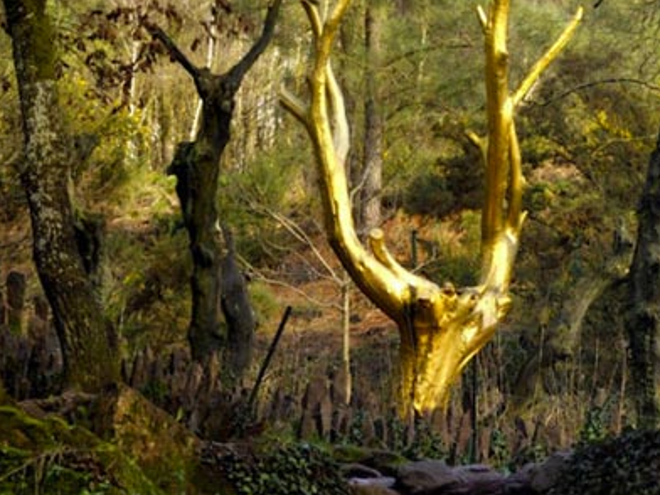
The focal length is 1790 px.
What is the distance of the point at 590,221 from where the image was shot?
25.1 m

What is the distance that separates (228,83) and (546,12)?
528 inches

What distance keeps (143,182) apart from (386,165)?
6.95m

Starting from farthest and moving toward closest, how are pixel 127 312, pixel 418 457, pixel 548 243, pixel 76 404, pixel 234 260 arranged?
1. pixel 548 243
2. pixel 127 312
3. pixel 234 260
4. pixel 418 457
5. pixel 76 404

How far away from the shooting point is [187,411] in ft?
32.9

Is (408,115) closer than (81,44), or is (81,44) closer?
(81,44)

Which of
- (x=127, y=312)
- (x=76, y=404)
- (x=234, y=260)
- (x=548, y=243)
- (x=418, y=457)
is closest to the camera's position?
(x=76, y=404)

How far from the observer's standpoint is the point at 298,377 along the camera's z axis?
587 inches

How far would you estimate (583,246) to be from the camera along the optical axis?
24.5m

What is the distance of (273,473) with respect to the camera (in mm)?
8752

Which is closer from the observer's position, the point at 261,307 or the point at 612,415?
the point at 612,415

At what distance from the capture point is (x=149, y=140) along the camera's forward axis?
25676 mm

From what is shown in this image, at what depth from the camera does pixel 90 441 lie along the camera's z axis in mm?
7479

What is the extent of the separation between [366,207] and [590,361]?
689cm

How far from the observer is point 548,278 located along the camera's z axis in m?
24.9

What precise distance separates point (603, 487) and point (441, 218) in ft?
62.2

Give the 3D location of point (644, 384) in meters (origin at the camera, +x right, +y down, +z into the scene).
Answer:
(2.23, 0.97, 12.65)

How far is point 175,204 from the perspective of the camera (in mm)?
23451

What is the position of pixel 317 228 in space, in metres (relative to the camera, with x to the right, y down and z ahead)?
(-0.18, -0.28, 26.47)

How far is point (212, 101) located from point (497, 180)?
154 inches

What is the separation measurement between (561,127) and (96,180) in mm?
8609

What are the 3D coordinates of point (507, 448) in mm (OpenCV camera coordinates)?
(1217, 1375, 12193)

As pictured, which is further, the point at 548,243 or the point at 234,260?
the point at 548,243
